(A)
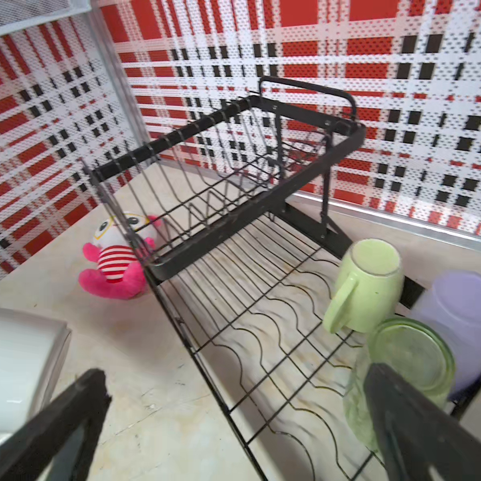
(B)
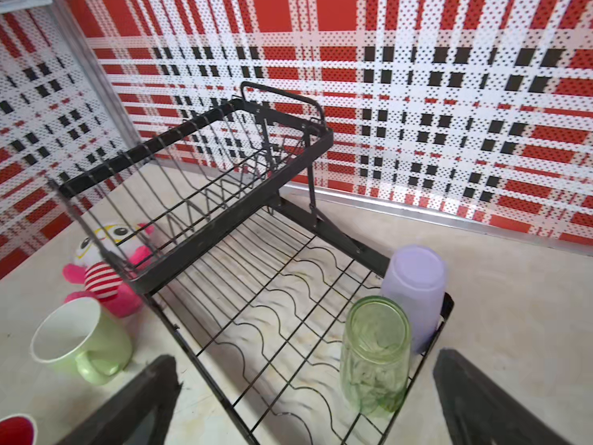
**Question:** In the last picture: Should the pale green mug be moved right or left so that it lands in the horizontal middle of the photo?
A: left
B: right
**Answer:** B

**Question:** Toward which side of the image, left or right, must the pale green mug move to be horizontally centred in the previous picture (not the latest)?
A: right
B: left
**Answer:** B

